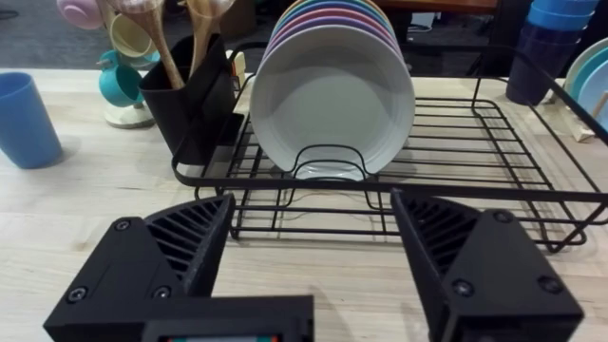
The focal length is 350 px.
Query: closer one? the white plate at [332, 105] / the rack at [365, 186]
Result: It looks like the rack is nearer.
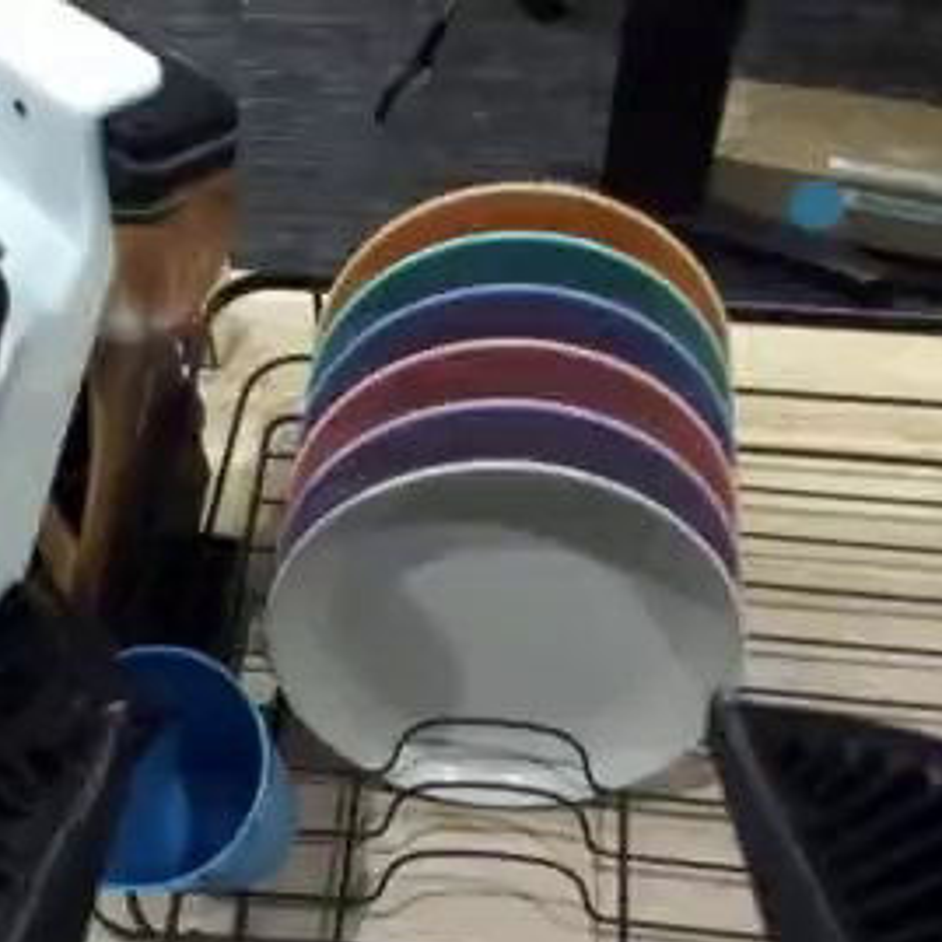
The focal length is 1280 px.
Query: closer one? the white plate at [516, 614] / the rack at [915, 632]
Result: It looks like the white plate is nearer.
